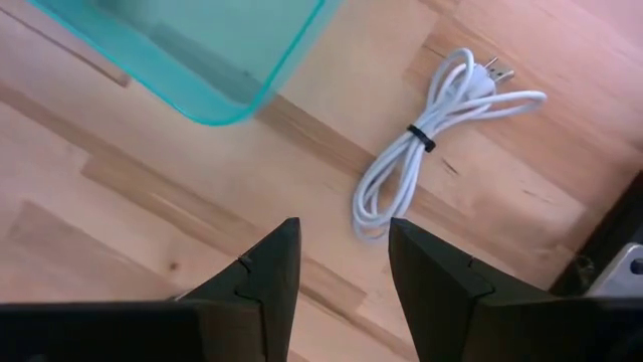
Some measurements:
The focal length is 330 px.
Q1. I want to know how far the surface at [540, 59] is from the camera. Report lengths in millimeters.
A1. About 185mm

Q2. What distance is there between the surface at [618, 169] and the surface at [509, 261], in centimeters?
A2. About 8.5cm

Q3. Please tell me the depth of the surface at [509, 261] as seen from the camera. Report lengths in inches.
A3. About 8.0in

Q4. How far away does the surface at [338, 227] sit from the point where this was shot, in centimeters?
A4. About 19.9cm

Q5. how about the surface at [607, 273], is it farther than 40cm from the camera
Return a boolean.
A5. False

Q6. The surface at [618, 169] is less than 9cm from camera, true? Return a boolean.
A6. False

